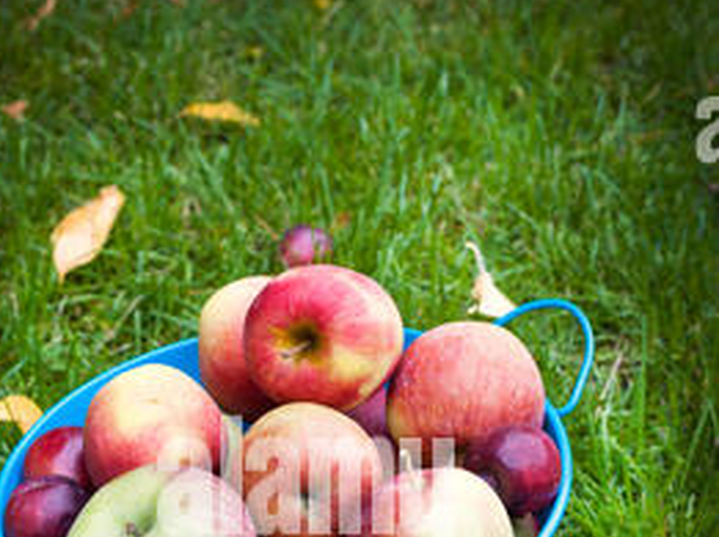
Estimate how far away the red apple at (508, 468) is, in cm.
104.4
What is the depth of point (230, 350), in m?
1.125
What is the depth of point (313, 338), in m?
1.066
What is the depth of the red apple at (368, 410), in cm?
112.3
